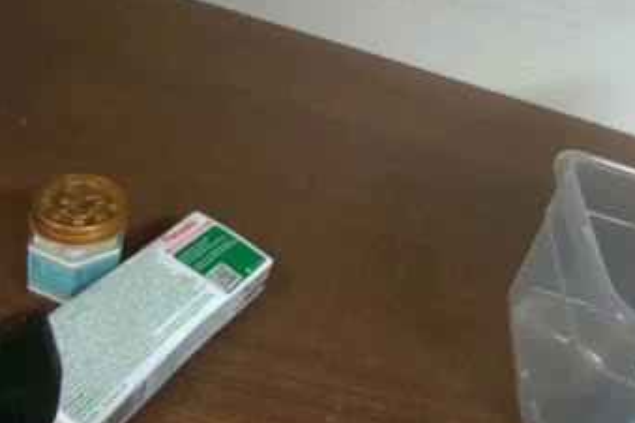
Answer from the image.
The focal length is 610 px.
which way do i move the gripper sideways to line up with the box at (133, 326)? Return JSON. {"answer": "left"}
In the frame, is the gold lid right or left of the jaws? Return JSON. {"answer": "left"}
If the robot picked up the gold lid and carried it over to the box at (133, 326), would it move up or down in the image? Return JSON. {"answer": "down"}
